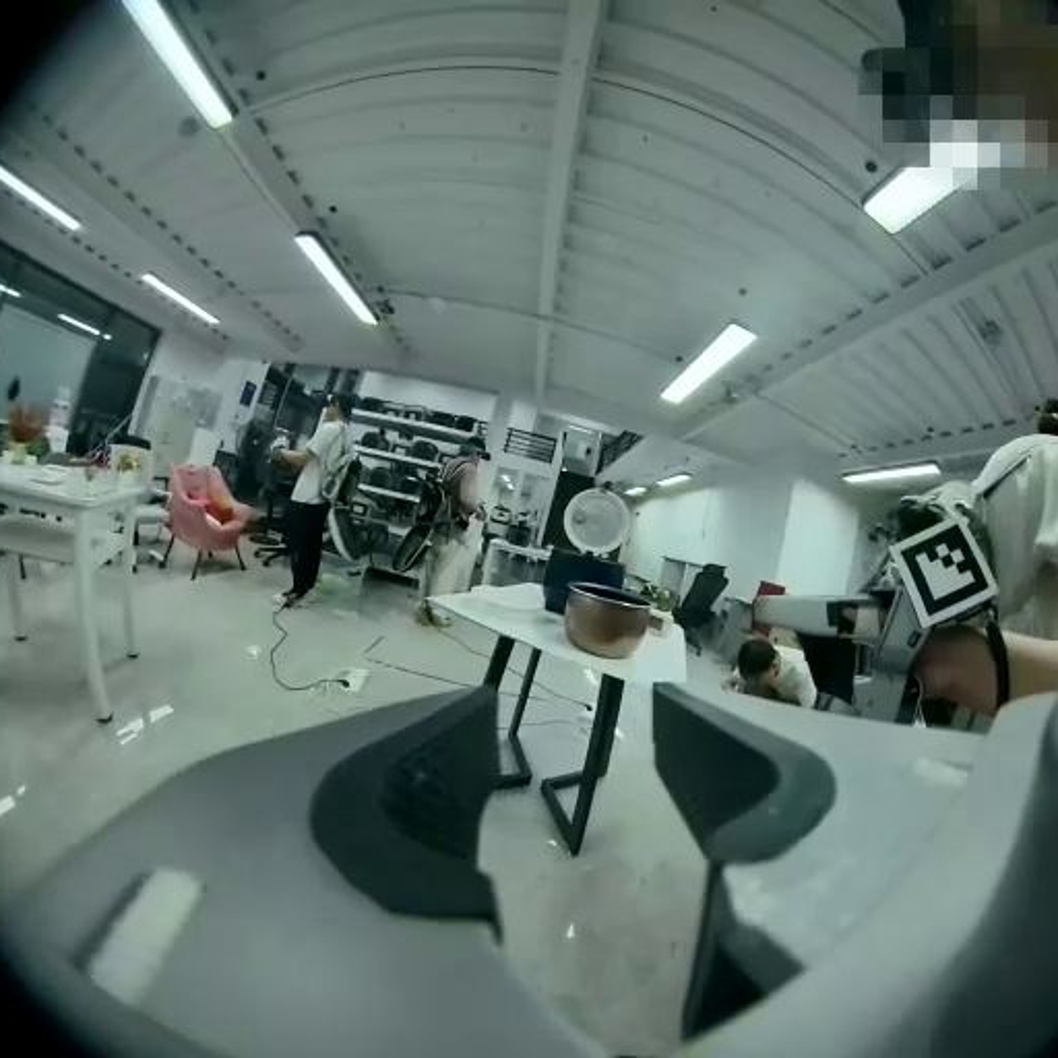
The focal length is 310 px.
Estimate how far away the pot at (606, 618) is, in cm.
73.8
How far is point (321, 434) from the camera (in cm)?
188.6
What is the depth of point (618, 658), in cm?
70.2
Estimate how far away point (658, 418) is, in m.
4.054
